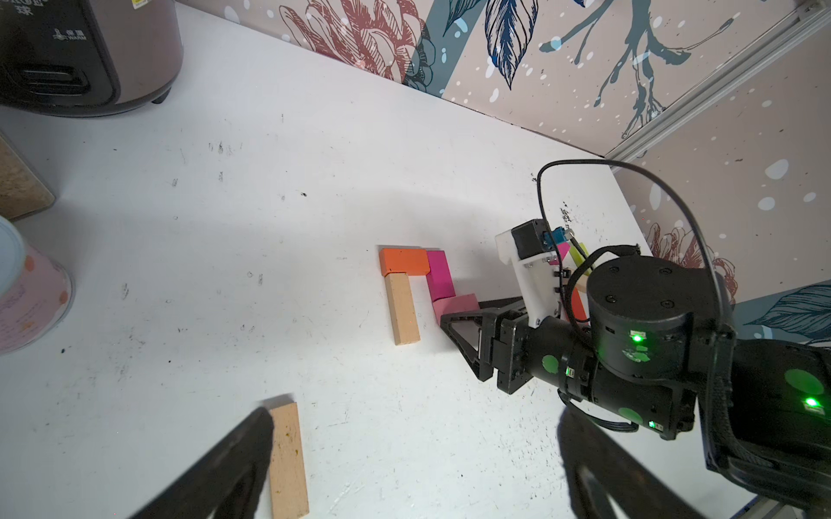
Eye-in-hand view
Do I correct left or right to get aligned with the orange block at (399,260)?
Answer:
Left
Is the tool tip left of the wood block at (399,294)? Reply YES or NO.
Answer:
NO
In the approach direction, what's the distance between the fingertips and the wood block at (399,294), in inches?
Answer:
Roughly 8.4 inches
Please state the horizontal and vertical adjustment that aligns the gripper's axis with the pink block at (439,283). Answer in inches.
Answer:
Right: 1.3 inches and down: 4.2 inches
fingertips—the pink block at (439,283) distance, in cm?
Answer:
Roughly 27.0 centimetres
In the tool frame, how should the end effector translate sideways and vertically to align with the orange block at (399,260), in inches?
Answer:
Left: 0.6 inches and down: 3.0 inches
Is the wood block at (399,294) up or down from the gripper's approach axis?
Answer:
Down
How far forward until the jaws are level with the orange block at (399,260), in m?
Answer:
Roughly 0.246 metres
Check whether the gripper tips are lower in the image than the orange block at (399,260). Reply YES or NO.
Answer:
YES
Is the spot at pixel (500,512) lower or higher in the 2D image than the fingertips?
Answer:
Lower
